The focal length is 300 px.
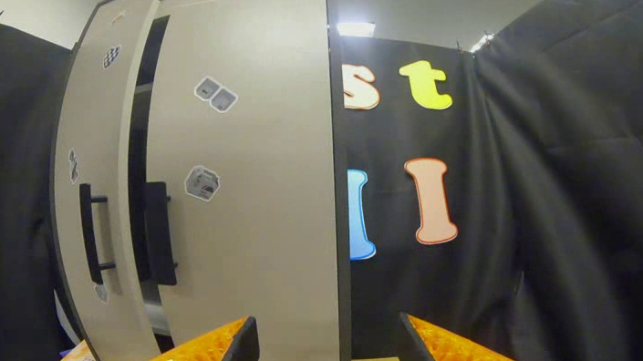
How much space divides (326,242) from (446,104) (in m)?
0.981

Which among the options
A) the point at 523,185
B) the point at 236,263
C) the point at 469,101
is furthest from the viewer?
the point at 469,101

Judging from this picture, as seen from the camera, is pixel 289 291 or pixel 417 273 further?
pixel 417 273

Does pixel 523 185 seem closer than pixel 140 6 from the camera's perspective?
No

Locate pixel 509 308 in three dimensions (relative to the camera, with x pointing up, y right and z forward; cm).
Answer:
(-52.1, 68.9, 80.9)

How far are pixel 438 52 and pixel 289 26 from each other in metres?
1.087

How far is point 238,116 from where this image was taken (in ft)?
1.157

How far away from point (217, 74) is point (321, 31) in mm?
161

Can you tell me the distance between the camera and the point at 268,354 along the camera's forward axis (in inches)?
13.50

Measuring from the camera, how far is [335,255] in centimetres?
35.8

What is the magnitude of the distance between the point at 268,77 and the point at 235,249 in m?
0.253

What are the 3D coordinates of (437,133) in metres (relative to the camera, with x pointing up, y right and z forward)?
(0.204, 0.432, 1.022)

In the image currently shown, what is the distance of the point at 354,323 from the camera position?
81.1cm

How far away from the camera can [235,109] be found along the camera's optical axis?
13.92 inches

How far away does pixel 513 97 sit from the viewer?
0.888m

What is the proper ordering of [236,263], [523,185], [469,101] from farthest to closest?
[469,101] > [523,185] > [236,263]

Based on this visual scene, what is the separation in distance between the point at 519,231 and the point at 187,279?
1.026 metres

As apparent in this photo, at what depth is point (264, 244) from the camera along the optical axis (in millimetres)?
347

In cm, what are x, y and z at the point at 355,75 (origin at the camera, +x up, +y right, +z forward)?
(46.5, 12.9, 106.3)

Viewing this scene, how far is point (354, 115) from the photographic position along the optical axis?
39.44 inches

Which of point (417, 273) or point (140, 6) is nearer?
point (140, 6)

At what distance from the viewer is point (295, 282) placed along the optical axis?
1.144 ft

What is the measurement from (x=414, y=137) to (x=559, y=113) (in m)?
0.533
